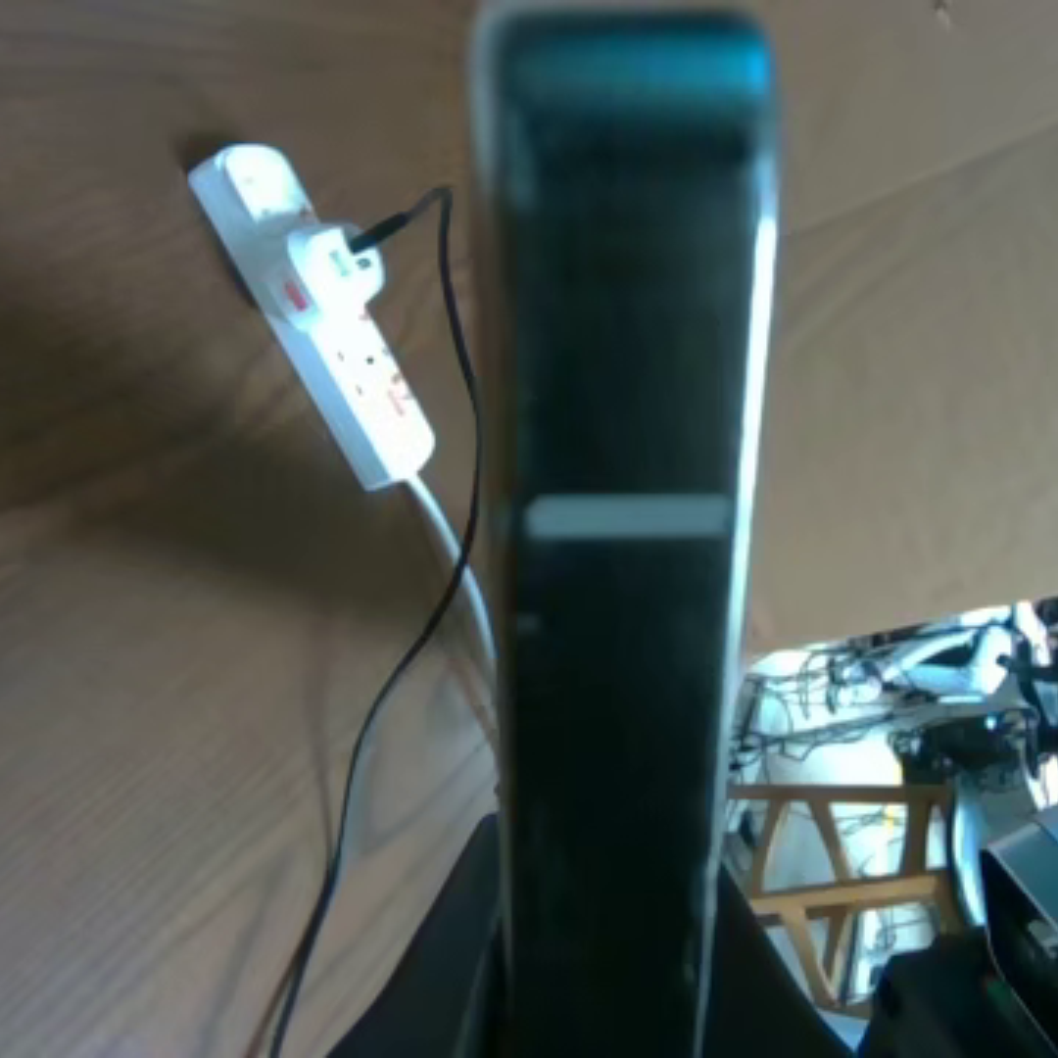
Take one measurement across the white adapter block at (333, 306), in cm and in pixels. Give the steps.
True size ≈ 20.4 cm
Opposite edges: (239, 144), (423, 462)
Size in pixels = sqrt((423 - 239)^2 + (462 - 144)^2) = 367 px
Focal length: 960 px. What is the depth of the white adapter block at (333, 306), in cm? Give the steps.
Depth = focal length * true size / size in pixels = 960 * 20.4 / 367 = 53.4 cm
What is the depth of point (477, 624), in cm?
64.0
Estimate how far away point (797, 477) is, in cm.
95.0
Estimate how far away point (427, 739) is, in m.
0.574
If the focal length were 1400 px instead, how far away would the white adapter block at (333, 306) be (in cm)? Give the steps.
Depth = focal length * true size / size in pixels = 1400 * 20.4 / 367 = 77.8 cm
